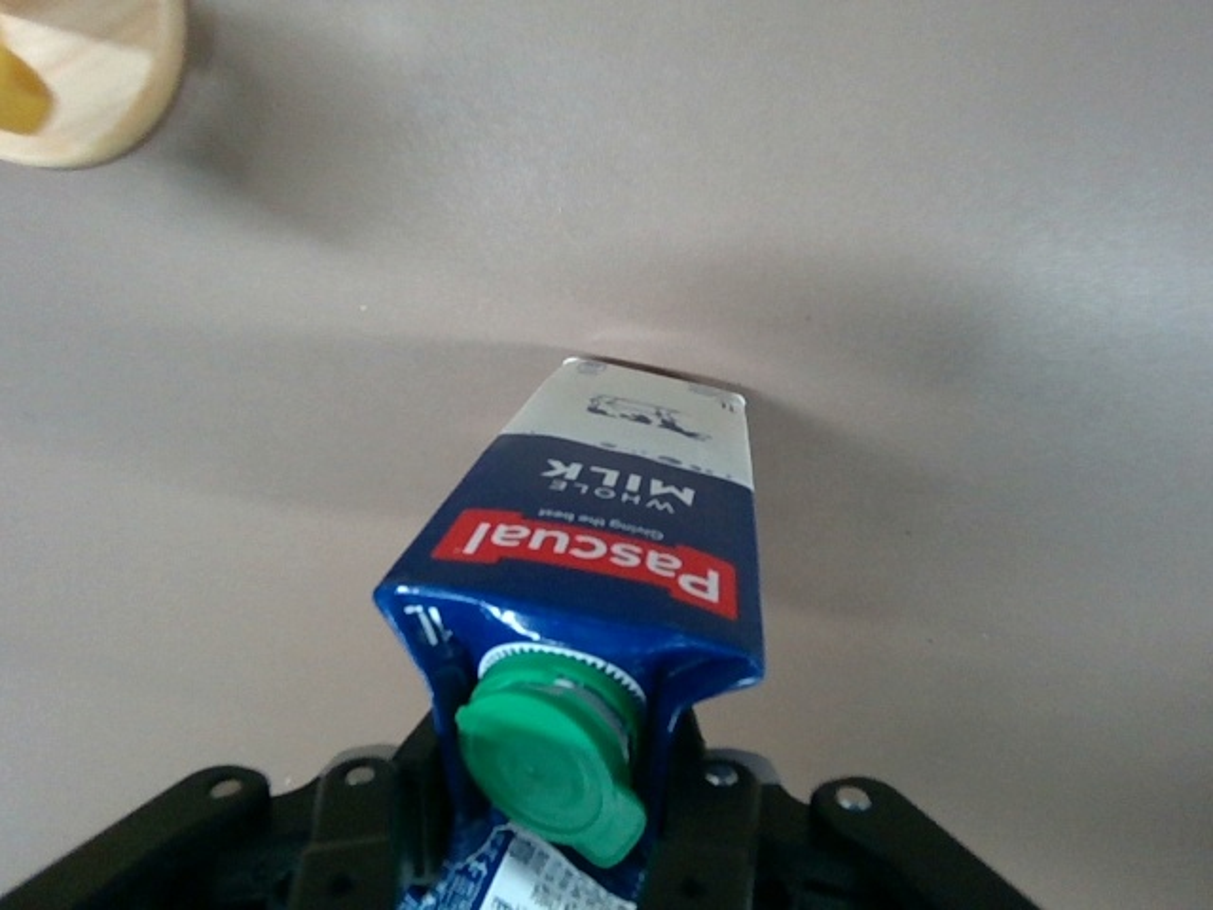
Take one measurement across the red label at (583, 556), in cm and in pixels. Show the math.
Real size ~ 5.6 cm
Edges: (447, 529), (735, 588)
Apparent size = sqrt((735 - 447)**2 + (588 - 529)**2) = 294 px
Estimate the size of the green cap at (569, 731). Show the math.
Real size ~ 3.1 cm
Edges: (522, 824), (605, 664)
Apparent size = sqrt((605 - 522)**2 + (824 - 664)**2) = 180 px
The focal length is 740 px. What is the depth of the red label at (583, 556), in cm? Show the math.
Distance = focal length * real size / apparent size = 740 * 5.6 / 294 = 14.1 cm
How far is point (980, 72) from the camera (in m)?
0.282
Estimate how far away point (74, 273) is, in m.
0.326
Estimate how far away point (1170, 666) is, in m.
0.353
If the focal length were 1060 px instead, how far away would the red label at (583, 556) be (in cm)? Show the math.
Distance = focal length * real size / apparent size = 1060 * 5.6 / 294 = 20.2 cm
